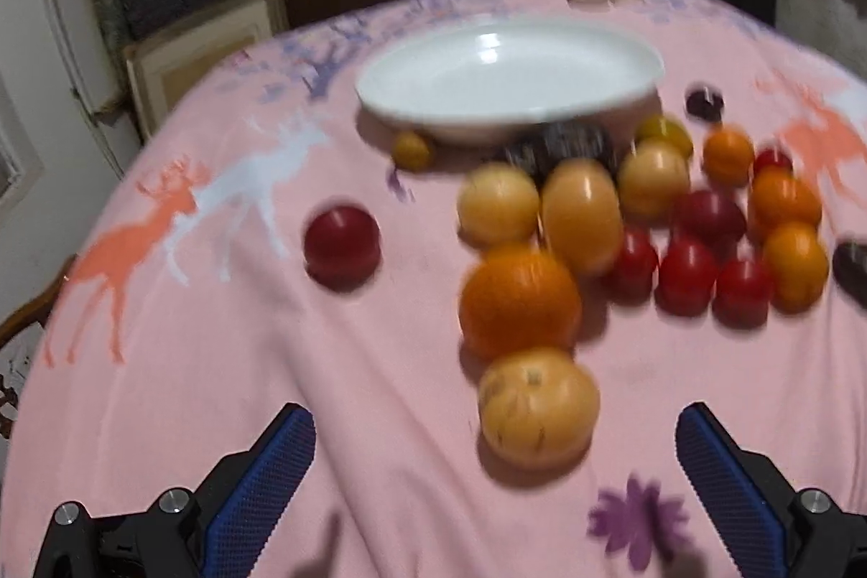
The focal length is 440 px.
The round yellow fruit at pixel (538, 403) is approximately 4.0cm in width.
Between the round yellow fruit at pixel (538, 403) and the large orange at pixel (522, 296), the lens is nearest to the round yellow fruit.
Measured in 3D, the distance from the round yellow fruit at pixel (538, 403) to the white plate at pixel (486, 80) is 32.1cm.
